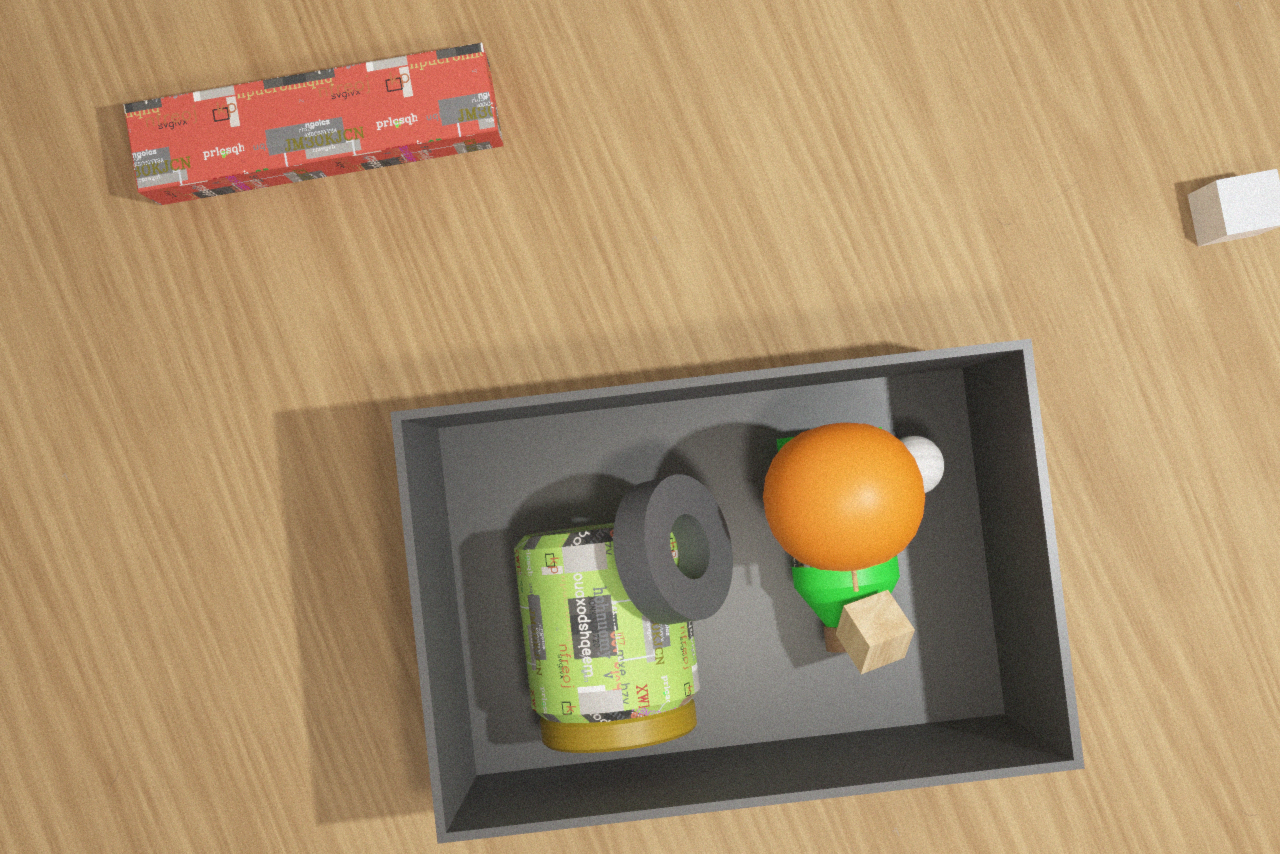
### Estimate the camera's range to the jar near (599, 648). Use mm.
650

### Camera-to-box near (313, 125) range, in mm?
712

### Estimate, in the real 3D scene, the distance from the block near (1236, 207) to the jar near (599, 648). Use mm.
407

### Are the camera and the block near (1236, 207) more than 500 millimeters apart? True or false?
True.

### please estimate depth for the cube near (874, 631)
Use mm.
662

